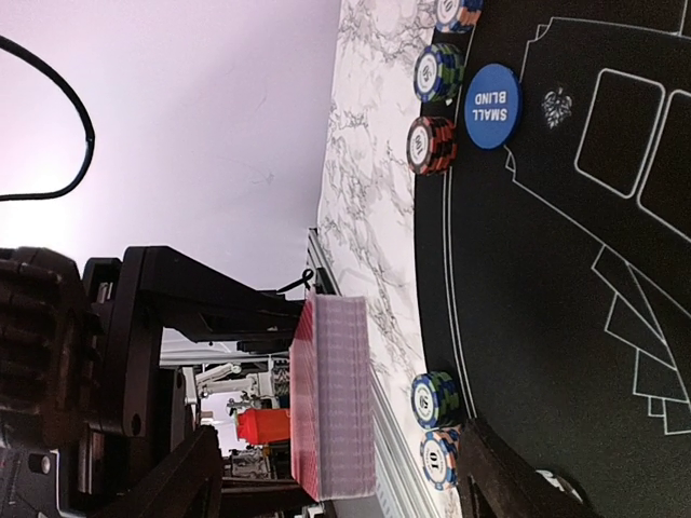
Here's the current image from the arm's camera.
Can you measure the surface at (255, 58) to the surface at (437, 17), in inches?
roughly 15.9in

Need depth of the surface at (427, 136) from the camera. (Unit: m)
roughly 0.227m

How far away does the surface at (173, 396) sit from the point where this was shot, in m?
roughly 0.128m

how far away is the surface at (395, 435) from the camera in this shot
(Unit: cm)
roughly 33.1cm

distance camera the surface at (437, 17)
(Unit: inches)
roughly 8.1in

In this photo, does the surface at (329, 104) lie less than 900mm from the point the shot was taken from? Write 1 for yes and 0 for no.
1

